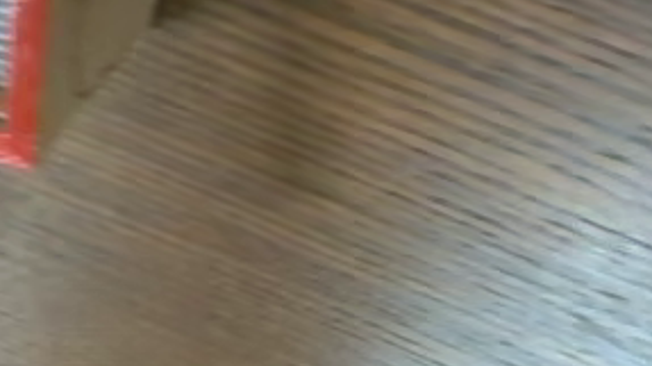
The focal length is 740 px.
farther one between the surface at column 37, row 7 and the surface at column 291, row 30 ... The surface at column 291, row 30
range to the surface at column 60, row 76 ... 6.7 cm
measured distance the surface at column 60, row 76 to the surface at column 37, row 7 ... 1.0 cm
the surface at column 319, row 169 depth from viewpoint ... 10.1 cm
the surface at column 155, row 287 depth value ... 12.5 cm
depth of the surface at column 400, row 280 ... 11.0 cm
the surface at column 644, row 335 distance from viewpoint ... 10.7 cm
